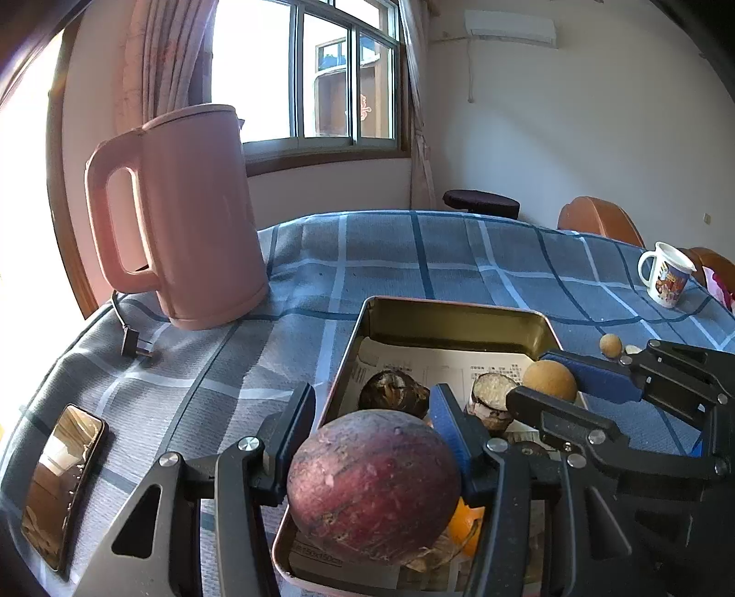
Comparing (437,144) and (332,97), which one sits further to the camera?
(437,144)

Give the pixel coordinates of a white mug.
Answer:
(667, 274)

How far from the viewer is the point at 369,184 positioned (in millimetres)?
1787

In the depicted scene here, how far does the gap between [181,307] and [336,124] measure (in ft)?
5.606

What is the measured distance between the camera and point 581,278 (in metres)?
0.353

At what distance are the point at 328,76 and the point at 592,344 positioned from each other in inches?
72.78

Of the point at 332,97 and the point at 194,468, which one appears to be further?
the point at 332,97

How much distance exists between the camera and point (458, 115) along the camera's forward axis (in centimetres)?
198.6

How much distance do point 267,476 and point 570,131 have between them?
2.762 metres

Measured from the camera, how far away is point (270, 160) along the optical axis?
1056 mm

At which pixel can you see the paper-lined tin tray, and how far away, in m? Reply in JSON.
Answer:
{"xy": [453, 317], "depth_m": 0.221}

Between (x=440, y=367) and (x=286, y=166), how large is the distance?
1270 millimetres

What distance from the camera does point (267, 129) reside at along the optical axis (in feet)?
3.513

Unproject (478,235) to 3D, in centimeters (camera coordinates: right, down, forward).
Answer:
(16.0, -11.9, 38.3)

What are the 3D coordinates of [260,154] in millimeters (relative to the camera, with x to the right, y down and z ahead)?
(-491, -729, 1049)

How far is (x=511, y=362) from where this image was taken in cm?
21.6

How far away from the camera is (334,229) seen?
15.01 inches

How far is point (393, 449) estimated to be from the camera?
0.205 feet

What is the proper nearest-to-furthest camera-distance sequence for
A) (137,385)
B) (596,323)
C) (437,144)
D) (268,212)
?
(137,385)
(596,323)
(268,212)
(437,144)
